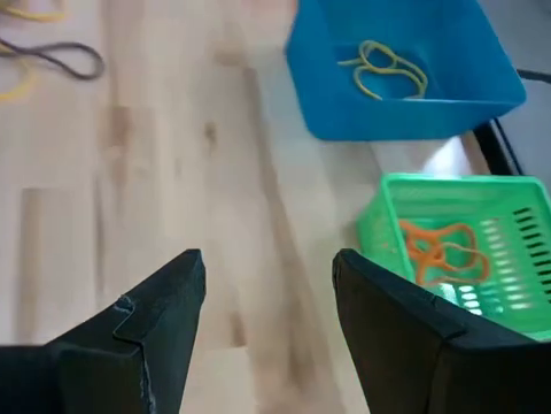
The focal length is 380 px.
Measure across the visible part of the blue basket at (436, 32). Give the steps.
Physical size ≈ 19.3 cm
Edges: (290, 70), (513, 70)
Apparent size = 513 − 290 = 223 px
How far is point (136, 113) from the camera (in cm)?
27.4
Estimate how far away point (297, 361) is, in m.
0.239
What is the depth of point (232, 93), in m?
0.307
